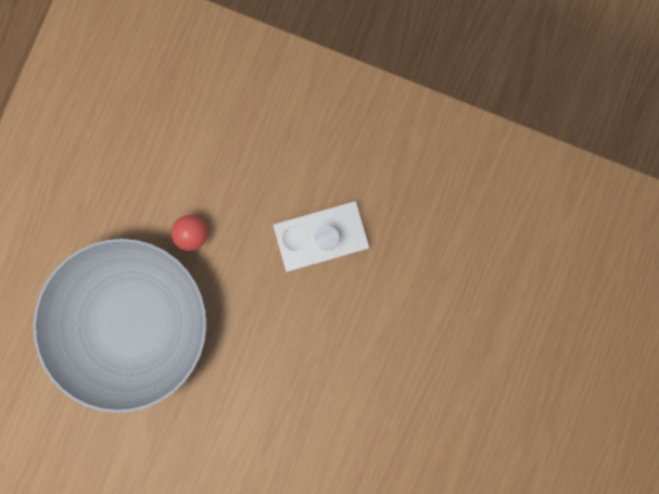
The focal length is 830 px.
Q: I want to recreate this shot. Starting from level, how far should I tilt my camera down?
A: 87 deg.
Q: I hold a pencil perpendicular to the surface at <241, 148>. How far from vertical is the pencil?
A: 0 deg.
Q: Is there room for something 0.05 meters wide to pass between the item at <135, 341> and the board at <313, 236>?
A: Yes.
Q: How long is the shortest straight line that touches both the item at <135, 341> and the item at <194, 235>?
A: 0.02 meters.
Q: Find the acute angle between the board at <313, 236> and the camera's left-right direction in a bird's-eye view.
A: 16 deg.
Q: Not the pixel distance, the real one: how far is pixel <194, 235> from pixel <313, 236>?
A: 0.14 meters.
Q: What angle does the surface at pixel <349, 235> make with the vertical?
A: 90 deg.
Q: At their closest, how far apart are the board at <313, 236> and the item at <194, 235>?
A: 0.08 meters.
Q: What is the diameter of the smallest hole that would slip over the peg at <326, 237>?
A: 0.03 meters.
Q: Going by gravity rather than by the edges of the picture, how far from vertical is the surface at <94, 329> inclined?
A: 83 deg.
